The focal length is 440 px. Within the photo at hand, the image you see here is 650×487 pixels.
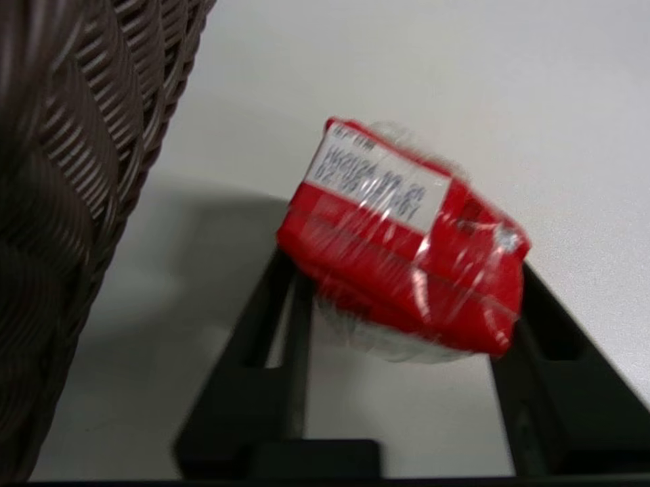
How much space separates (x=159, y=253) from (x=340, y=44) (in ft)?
0.381

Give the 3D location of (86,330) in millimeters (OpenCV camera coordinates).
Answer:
(-85, 31, 162)

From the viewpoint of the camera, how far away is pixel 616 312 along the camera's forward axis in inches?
6.43

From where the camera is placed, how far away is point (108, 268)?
167mm

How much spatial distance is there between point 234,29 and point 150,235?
3.77 inches

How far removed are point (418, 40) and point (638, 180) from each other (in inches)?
4.46

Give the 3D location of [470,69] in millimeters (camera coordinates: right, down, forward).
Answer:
(64, -77, 189)

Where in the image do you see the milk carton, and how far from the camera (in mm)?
(400,237), 78 mm

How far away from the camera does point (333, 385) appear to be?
0.158 meters

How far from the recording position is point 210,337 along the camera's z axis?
0.162m

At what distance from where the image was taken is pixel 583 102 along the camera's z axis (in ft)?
0.607

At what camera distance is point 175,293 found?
0.544ft

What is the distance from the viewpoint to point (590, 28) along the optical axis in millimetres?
194

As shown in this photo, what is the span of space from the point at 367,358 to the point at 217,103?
0.119 m

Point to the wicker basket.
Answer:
(24, 222)

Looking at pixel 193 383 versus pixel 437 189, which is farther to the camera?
pixel 193 383

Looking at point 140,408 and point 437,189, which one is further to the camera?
point 140,408

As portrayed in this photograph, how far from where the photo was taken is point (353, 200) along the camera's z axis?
0.264ft

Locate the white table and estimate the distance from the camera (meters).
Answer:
[598, 134], 0.181 meters

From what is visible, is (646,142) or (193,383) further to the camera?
(646,142)
